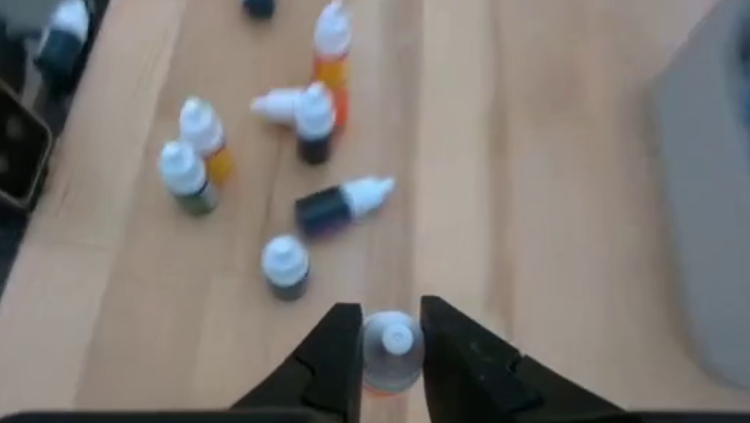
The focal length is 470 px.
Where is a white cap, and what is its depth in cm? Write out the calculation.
Location: (286, 259)
Opposite edges: (261, 261), (307, 261)
Apparent size = 307 - 261 = 46 px
True size ~ 1.8 cm
Depth = focal length * true size / apparent size = 470 * 1.8 / 46 = 18.4 cm
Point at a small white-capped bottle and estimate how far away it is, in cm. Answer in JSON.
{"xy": [199, 121], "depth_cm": 19.7}
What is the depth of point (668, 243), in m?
0.24
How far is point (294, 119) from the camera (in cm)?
21.7
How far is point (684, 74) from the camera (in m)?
0.24
